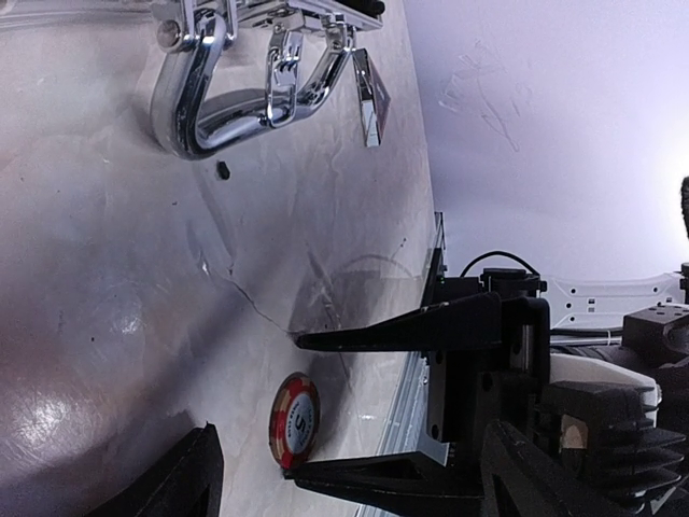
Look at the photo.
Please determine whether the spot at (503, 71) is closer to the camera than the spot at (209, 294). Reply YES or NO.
NO

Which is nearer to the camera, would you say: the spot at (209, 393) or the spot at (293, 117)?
spot at (209, 393)

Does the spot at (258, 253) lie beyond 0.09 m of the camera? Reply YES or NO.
YES

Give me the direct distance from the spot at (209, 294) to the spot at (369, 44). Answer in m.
0.257

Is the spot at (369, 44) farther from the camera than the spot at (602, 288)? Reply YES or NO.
NO

